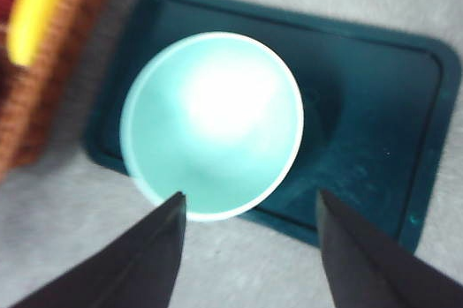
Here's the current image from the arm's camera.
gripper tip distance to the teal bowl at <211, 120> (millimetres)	192
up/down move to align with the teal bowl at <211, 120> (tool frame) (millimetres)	49 down
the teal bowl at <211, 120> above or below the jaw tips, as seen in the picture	above
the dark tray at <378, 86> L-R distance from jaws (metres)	0.092 to the right
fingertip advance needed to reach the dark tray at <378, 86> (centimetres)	16.7
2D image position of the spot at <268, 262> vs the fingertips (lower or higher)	lower
